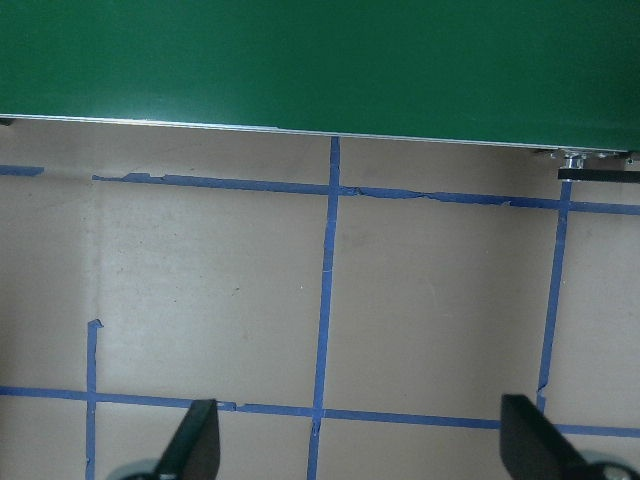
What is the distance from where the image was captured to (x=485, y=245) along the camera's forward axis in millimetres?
487

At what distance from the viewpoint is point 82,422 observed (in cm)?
51.2

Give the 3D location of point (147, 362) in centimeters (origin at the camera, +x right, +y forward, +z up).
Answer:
(-19.2, 50.4, -13.4)

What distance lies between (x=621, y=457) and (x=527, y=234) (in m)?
0.273

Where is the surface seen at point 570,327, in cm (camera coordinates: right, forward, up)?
(26.4, 49.5, -9.5)

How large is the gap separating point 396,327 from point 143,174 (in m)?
0.312

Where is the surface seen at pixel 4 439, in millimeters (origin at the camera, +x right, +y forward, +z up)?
(-359, 515, -225)

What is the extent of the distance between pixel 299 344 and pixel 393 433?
14.4 centimetres

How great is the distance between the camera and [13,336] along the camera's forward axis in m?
0.503

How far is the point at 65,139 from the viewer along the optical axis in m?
0.481

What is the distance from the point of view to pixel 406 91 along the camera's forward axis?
15.81 inches

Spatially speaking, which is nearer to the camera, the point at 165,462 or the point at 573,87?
the point at 165,462

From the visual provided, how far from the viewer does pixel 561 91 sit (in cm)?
40.1

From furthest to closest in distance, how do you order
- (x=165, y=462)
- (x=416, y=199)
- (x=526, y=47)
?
(x=416, y=199)
(x=526, y=47)
(x=165, y=462)

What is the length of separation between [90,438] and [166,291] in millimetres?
191

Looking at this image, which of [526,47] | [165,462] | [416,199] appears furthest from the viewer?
[416,199]

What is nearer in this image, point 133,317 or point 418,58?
point 418,58

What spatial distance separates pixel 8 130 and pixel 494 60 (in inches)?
19.11

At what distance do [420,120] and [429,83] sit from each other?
0.033 meters

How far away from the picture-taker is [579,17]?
395mm

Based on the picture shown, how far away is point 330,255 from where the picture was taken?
1.606 feet

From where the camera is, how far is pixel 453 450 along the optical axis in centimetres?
51.0

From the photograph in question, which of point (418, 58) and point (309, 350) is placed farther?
point (309, 350)
